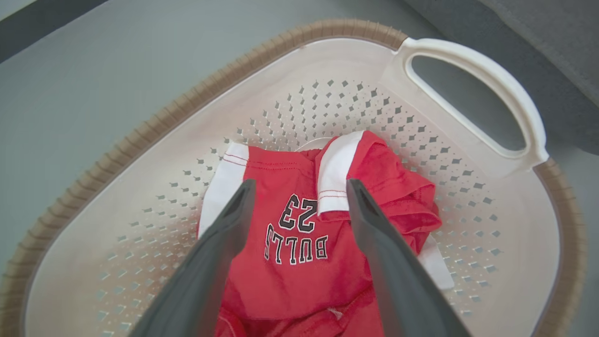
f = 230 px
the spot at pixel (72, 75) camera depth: 11.9 inches.
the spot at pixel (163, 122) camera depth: 5.5 inches.
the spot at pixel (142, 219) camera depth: 6.8 inches.
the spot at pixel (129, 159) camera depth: 5.5 inches.
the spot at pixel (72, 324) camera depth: 4.9 inches.
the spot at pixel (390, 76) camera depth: 7.2 inches.
